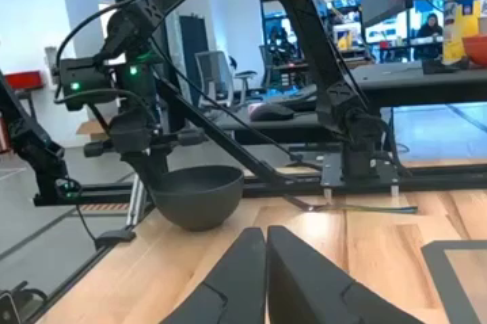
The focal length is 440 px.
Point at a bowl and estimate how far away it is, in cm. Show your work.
Position in the image: (198, 193)
Edge pixels: (155, 203), (242, 194)
Size in pixels = √((242 − 155)² + (203 − 194)²) = 87 px
Physical size ≈ 13.1 cm
Distance from the camera = focal length × physical size / size in pixels = 440 × 13.1 / 87 = 66.3 cm
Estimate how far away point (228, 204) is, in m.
0.653
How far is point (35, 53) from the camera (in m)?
4.989
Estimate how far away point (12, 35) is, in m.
4.943
